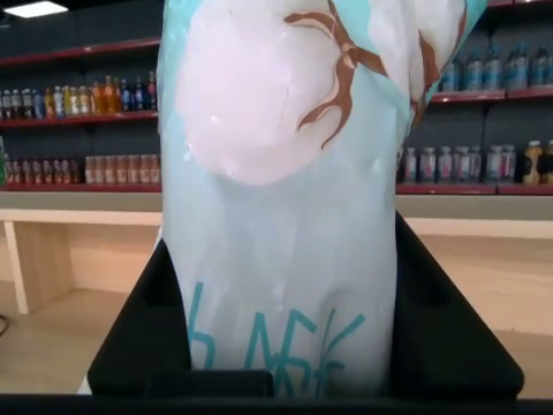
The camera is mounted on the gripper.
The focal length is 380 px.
Looking at this photo, what's the depth of the spot at (536,114) (cm)?

179

I want to know how far the spot at (82,98) is from the camera. Report lengths in cm.

208

For my depth test, please say which of the spot at (60,68) and the spot at (525,159) is the farther object.

spot at (60,68)

In three-dimensional space, how far apart are the spot at (60,68) and the spot at (536,114) (cm)?

255

ok so the spot at (77,316) and the spot at (15,102), which one is further away from the camera in this shot

spot at (15,102)

How far from the camera would you say the spot at (542,323) is (cm)?

44

